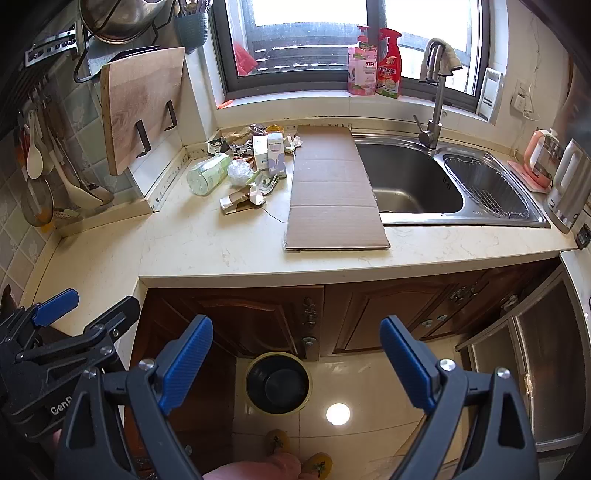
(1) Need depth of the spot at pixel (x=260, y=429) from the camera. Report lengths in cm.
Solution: Maybe 73.9 cm.
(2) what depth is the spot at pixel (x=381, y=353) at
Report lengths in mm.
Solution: Roughly 914 mm.
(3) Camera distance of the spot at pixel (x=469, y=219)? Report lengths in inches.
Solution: The spot at pixel (x=469, y=219) sits about 14.6 in away.
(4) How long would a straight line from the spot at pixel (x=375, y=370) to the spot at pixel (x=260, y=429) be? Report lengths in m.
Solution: Close to 0.570 m.
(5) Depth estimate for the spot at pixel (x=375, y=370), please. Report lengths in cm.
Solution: About 87.1 cm from the camera.
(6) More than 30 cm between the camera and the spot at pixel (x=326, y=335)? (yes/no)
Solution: Yes.
